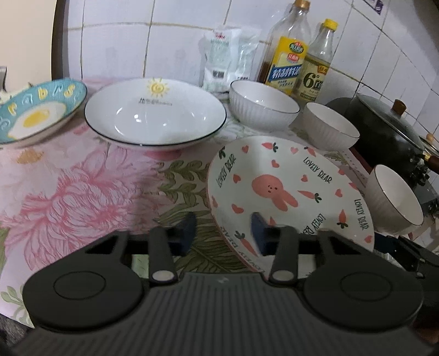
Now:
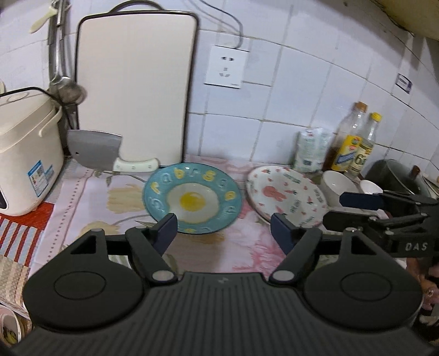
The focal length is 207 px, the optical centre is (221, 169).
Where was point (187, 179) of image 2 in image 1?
[48, 99]
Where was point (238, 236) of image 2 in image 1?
[58, 155]
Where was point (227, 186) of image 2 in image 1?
[79, 98]
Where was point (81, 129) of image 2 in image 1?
out of view
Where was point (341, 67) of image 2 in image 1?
out of view
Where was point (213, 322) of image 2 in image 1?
on the gripper
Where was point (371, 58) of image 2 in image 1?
out of view
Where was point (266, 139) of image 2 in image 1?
[160, 49]
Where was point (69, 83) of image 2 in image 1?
out of view
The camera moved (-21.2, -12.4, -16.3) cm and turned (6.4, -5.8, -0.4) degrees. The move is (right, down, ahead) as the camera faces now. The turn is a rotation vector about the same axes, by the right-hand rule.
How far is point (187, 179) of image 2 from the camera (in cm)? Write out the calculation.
Match in image 1: (48, 99)
Lens distortion: too large to triangulate
Estimated depth ≈ 46.8 cm
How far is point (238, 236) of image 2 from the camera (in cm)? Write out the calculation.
Match in image 1: (58, 155)
Lens distortion: too large to triangulate
Estimated depth ≈ 37.7 cm
